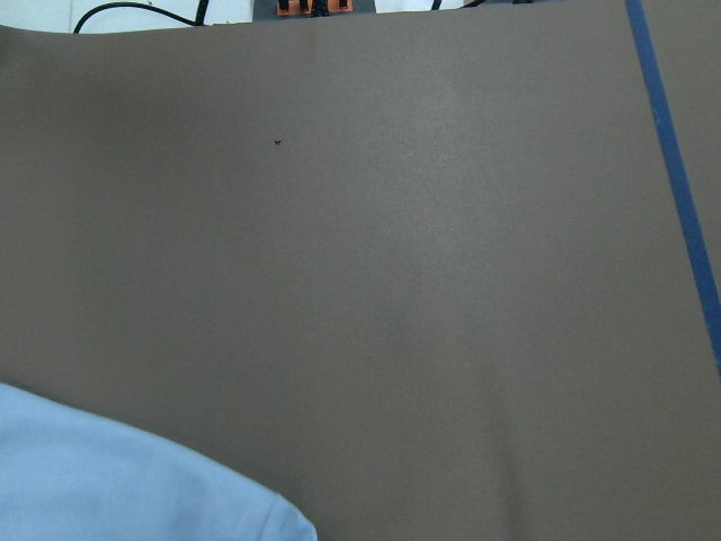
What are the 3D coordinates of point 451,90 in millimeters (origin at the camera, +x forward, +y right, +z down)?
(298, 51, -102)

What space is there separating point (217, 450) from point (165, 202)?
5.12 inches

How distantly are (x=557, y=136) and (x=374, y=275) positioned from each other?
0.130 m

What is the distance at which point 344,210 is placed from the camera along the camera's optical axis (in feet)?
0.910

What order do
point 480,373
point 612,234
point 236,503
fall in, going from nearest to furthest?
point 236,503, point 480,373, point 612,234

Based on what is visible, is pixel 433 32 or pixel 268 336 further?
pixel 433 32

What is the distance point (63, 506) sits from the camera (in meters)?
0.235

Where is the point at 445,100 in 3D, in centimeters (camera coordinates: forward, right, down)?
(29.6, 4.8, -9.5)

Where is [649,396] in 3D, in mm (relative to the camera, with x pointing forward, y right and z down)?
(253, 140, 62)

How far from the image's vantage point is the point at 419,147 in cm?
28.8

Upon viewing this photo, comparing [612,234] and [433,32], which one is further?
[433,32]

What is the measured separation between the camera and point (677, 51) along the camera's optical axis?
1.009ft

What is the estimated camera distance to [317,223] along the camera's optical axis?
0.902 ft

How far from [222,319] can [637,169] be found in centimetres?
23.6

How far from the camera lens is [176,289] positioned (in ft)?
0.866

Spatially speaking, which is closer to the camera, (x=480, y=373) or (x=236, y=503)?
(x=236, y=503)

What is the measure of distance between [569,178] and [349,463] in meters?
0.188

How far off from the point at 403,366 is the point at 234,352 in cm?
8.3

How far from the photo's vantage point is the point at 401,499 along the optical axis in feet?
0.783

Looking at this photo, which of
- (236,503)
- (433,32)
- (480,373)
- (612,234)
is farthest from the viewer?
(433,32)

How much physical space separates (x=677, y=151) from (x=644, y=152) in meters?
0.019

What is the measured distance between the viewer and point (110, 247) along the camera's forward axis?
0.884ft

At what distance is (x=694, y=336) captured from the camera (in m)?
0.262
